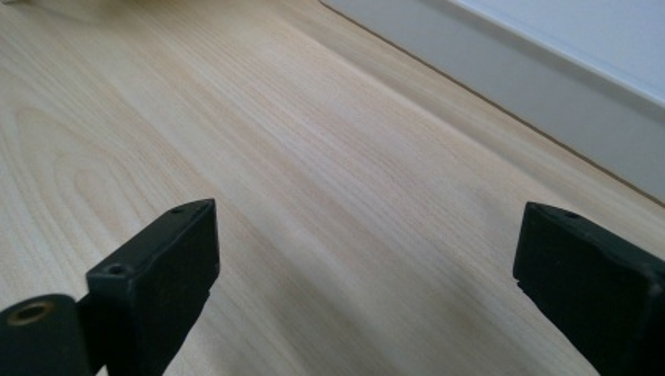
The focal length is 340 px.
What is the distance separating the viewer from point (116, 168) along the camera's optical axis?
0.14 metres

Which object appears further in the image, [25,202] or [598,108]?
[25,202]

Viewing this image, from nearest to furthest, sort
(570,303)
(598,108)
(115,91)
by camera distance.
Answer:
(570,303) < (598,108) < (115,91)

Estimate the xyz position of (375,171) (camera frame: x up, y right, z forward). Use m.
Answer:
(0.006, 0.017, 0.136)

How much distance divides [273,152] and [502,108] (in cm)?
9.9

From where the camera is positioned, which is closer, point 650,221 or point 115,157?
point 650,221

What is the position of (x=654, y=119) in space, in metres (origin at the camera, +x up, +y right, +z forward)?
(0.020, 0.097, 0.102)

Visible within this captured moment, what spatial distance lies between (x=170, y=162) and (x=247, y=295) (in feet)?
0.22

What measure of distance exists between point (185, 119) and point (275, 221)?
6.5 cm

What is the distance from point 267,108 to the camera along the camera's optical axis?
0.15 metres

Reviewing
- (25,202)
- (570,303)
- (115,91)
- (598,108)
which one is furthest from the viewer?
(115,91)

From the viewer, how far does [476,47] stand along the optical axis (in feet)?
0.42

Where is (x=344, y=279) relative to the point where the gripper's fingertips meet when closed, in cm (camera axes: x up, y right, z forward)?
(-2.6, -0.5, 0.7)

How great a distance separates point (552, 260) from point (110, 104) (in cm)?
18.1

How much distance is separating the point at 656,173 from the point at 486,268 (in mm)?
65

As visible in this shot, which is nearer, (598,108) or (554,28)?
(598,108)

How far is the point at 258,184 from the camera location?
0.14 metres

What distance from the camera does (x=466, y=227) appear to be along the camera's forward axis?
124mm

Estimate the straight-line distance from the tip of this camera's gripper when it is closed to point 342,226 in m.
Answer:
0.02

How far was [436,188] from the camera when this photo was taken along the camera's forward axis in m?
0.13

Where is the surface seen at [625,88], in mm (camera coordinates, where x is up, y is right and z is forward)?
(30, 88, 101)

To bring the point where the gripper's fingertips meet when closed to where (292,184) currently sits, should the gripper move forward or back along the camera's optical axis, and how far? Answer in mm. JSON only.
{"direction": "forward", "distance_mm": 23}

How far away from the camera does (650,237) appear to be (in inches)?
4.69

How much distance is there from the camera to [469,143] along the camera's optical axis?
0.14m

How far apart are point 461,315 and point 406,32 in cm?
11.7

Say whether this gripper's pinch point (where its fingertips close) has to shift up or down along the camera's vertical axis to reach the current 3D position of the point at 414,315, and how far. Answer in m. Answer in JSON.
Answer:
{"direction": "down", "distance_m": 0.036}

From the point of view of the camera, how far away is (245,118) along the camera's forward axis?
15.0 centimetres
